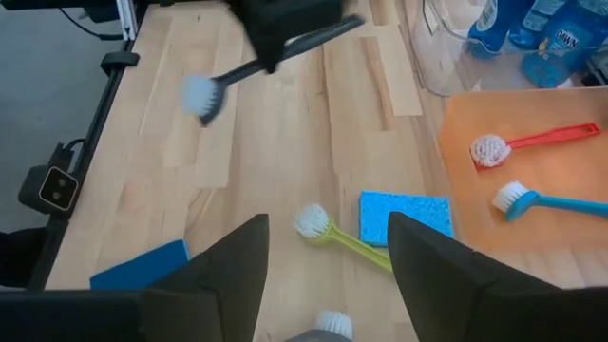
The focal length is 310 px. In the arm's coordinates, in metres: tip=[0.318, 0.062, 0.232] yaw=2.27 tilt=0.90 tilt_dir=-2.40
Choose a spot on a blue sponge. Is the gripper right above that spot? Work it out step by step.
Blue sponge: pixel (427, 209)
Where the gripper would land: (323, 311)
Offset right in the picture ≈ 0.125 m
Offset up in the picture ≈ 0.108 m
Picture right, in the arm's axes = (cos(yaw), sin(yaw)) = (cos(2.27), sin(2.27)) = (-0.644, 0.765)
Picture up, in the arm's axes = (-sin(yaw), cos(yaw)) = (-0.765, -0.644)
Move = offset right · picture right + offset up · picture up = 0.125 · (-0.644, 0.765) + 0.108 · (-0.765, -0.644) = (-0.163, 0.026) m
Goal = tip + move = (0.318, 0.062) + (-0.163, 0.026) = (0.155, 0.088) m
Length of the move = √((-0.163)² + 0.026²) = 0.165 m
Lined up (within 0.02 m)? 0.165 ≥ 0.02, so no
